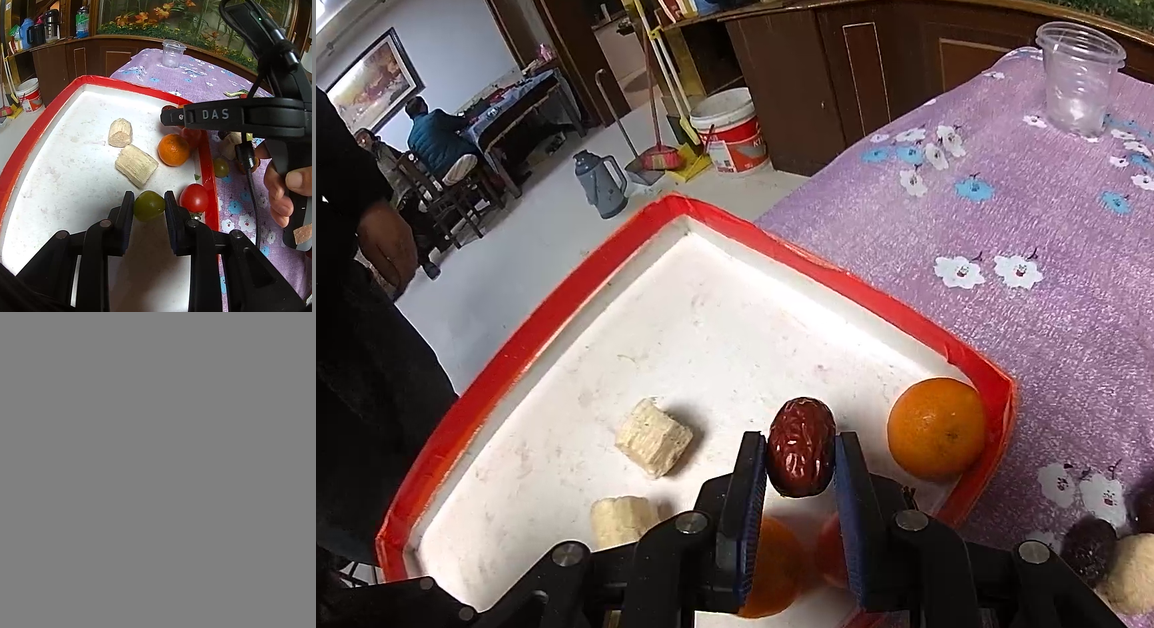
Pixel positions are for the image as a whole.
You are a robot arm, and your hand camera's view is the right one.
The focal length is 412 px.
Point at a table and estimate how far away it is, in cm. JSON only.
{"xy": [1085, 227], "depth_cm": 19.4}
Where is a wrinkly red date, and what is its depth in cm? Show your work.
Location: (799, 446)
Opposite edges: (767, 446), (835, 449)
Size in the image = sqrt((835 - 767)^2 + (449 - 446)^2) = 68 px
Physical size: about 1.9 cm
Distance from the camera = focal length * physical size / size in the image = 412 * 1.9 / 68 = 11.5 cm
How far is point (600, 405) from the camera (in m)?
0.182
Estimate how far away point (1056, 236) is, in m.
0.194
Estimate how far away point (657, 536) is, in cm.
7.3
